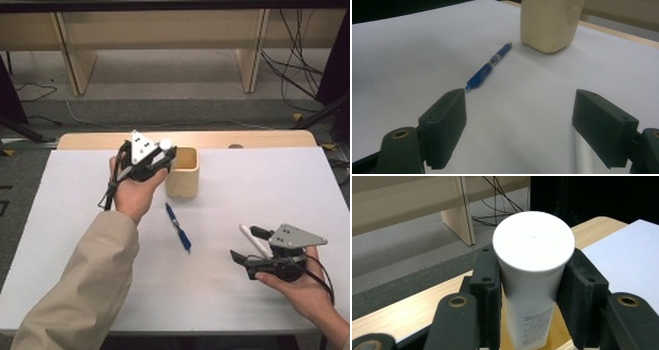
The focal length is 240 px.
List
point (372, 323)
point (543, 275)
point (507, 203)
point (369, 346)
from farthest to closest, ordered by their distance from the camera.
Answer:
point (507, 203) > point (372, 323) > point (543, 275) > point (369, 346)

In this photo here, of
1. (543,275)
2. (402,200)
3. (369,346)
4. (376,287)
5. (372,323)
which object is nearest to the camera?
(369,346)

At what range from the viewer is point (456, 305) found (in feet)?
0.23

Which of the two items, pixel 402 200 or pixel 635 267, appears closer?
pixel 635 267

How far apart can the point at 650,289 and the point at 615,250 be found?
0.11 metres

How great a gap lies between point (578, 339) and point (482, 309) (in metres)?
0.03

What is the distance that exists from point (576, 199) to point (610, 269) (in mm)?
1098

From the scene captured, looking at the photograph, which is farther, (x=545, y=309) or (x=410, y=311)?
(x=410, y=311)

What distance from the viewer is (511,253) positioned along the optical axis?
0.08m

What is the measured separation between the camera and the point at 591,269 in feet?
0.27

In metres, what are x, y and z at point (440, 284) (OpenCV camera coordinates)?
(-0.113, 0.038, 0.419)

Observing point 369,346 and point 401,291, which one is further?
point 401,291

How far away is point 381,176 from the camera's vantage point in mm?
1299

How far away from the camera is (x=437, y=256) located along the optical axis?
1782 millimetres

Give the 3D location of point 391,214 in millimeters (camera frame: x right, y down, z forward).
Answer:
(-693, -293, 1429)

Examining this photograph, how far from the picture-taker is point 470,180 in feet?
5.16

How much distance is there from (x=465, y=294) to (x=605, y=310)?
43 millimetres

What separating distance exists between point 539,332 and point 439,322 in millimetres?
82

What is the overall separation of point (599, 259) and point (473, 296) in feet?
1.23

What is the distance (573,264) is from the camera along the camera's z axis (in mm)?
85

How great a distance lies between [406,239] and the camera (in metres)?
2.02

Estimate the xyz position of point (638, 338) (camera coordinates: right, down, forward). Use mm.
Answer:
(31, 17, 55)

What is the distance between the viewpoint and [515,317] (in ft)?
0.36
